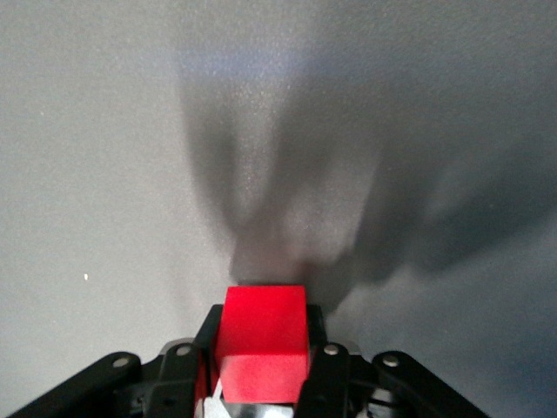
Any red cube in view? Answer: Yes
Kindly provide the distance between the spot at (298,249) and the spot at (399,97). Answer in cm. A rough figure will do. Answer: Approximately 7 centimetres
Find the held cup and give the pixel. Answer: I don't see the held cup anywhere in the frame.
